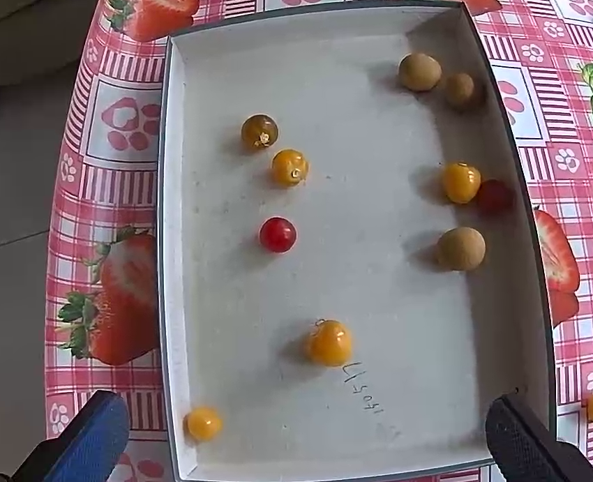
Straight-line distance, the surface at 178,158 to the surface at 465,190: 183 mm.
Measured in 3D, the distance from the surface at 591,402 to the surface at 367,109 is 239 mm.
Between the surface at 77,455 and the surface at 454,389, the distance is 208 mm.
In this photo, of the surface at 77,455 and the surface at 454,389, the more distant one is the surface at 454,389.
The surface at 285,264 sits 255 mm from the camera.
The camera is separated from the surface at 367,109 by 275 mm.
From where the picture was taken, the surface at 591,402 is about 208 mm away.
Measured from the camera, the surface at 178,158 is 278 mm away.
